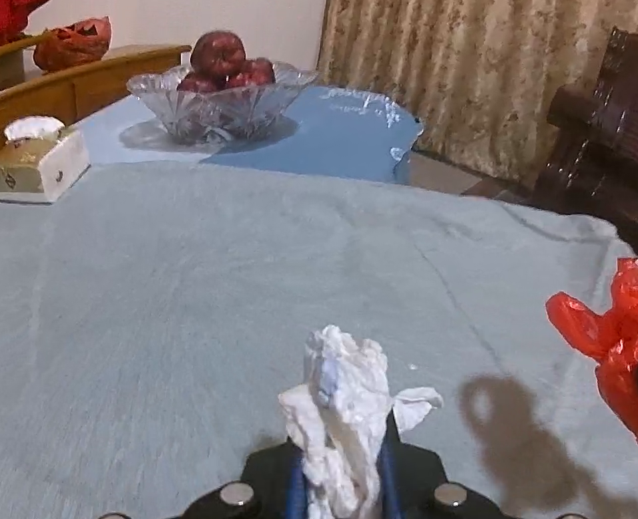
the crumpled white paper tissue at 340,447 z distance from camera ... 0.096 m
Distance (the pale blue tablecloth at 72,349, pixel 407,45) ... 2.235 m
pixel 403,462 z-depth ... 0.086 m
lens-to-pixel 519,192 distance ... 1.884 m
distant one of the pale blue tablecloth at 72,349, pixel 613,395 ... The pale blue tablecloth at 72,349
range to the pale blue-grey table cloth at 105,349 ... 0.224 m
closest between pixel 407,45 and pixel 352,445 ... Pixel 352,445
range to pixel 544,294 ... 0.291 m
